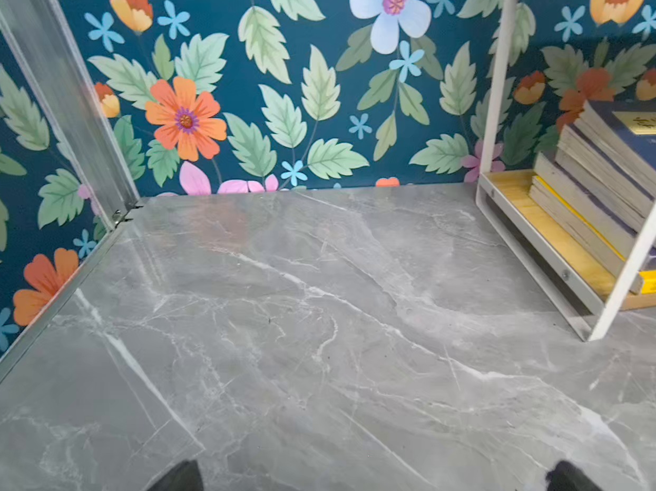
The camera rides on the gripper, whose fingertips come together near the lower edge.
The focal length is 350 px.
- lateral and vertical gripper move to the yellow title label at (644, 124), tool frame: Right: 211 mm, then up: 67 mm
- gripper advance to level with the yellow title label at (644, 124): 230 mm
